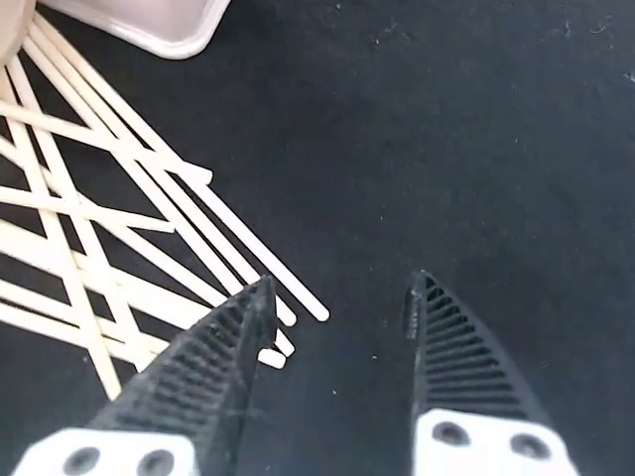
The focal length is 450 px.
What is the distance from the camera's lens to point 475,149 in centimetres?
23.4

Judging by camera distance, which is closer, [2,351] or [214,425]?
[214,425]

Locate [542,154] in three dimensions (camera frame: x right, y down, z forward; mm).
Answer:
(114, -45, 241)

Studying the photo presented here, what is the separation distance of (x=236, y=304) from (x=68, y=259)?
0.324 feet

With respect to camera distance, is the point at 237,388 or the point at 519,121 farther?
the point at 519,121

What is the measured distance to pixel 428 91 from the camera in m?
0.237

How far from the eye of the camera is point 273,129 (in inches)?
8.43

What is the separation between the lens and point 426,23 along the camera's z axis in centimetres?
24.9

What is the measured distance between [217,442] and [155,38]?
19.5 centimetres

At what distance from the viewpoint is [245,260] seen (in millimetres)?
194

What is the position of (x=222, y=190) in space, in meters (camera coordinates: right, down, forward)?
(-0.048, -0.021, 0.201)

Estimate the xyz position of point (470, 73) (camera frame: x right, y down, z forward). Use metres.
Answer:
(0.078, -0.090, 0.246)

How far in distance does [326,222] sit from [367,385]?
0.074m

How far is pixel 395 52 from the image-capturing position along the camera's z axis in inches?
9.43

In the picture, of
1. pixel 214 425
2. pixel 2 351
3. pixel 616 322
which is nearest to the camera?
pixel 214 425

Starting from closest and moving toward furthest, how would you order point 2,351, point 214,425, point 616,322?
point 214,425, point 2,351, point 616,322

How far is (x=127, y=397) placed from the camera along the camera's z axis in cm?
8.9

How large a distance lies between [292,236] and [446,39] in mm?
144

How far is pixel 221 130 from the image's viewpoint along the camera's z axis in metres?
0.209

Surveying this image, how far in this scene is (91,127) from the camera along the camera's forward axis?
0.196 metres

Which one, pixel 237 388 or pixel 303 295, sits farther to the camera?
pixel 303 295

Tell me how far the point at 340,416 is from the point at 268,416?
0.098 feet

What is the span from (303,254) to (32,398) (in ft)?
0.382
